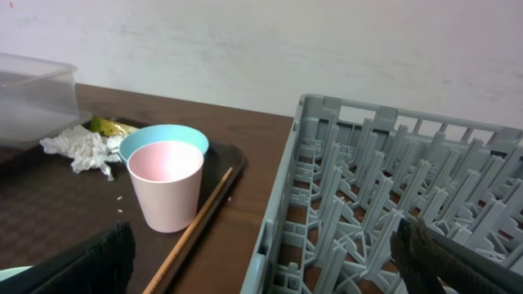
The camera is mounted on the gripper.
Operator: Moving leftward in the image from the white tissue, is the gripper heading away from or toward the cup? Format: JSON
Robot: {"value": "away from"}
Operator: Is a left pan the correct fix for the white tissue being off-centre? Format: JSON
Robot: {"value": "yes"}
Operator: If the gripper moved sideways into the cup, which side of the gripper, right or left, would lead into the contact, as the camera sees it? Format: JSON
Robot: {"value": "left"}
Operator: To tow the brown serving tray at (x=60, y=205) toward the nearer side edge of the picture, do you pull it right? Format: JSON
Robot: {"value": "no"}
